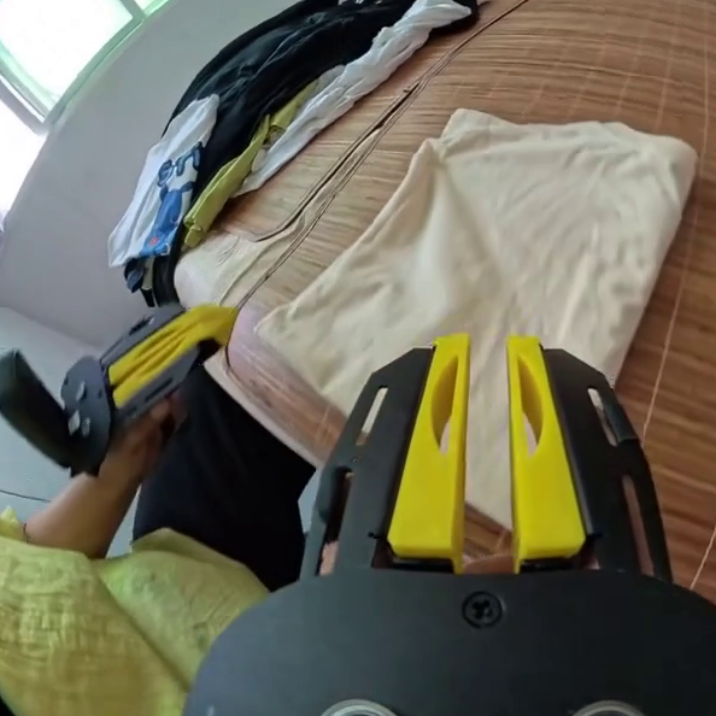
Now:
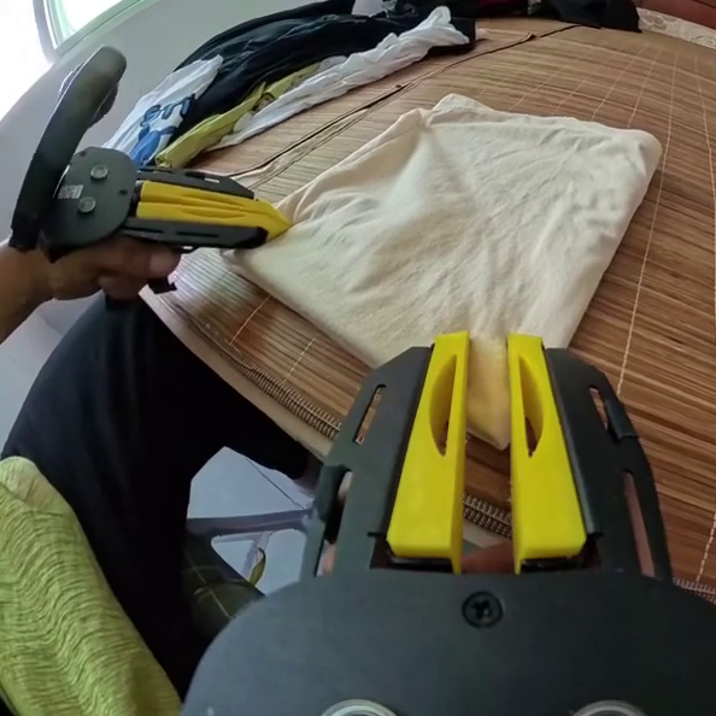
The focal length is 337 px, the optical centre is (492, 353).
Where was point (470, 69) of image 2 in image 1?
[478, 52]
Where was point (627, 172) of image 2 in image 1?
[657, 204]
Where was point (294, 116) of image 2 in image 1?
[308, 145]
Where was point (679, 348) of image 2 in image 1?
[695, 426]
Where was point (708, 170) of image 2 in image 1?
out of view
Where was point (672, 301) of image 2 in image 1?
[696, 370]
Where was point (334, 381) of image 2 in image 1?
hidden
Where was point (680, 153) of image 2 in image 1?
out of view
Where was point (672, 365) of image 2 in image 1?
[685, 446]
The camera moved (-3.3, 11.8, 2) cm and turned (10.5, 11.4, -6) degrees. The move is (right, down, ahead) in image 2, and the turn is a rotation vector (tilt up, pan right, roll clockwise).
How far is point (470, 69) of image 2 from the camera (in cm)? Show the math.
Match in image 1: (478, 52)
Lens distortion: too large to triangulate
Estimated depth: about 56.5 cm
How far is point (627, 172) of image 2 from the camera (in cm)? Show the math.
Match in image 1: (657, 204)
Lens distortion: too large to triangulate
Estimated depth: about 30.9 cm
